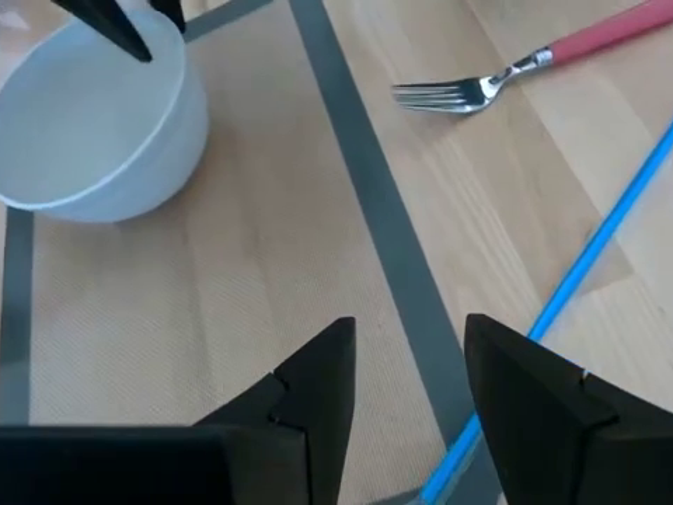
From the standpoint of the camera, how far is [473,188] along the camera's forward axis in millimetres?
263

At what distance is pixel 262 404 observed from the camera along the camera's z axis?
0.064 meters

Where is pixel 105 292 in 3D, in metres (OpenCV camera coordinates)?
(-0.158, 0.028, 0.321)

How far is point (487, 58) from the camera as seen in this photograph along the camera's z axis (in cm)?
29.4

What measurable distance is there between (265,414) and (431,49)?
30.7 cm

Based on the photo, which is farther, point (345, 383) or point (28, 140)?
point (28, 140)

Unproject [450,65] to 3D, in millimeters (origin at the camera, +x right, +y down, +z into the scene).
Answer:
(77, -125, 301)

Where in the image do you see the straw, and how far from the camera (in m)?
(599, 244), 0.227 m

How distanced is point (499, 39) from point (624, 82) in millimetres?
83

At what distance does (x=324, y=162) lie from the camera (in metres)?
0.303

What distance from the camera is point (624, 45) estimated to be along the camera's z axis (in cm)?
26.6

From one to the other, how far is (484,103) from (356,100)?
0.087m

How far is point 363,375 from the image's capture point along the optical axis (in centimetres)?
24.4

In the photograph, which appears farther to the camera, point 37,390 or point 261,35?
point 261,35

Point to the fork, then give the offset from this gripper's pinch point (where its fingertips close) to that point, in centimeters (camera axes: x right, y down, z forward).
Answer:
[547, 56], offset (11.1, -13.8, 16.0)

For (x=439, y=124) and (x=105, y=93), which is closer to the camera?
(x=439, y=124)

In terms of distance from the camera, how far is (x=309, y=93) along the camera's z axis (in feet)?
1.084

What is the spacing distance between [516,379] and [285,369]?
3.9cm

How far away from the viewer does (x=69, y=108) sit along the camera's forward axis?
0.346 meters

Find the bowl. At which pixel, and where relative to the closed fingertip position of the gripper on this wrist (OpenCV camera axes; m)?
(91, 119), offset (-0.202, -0.120, 0.247)
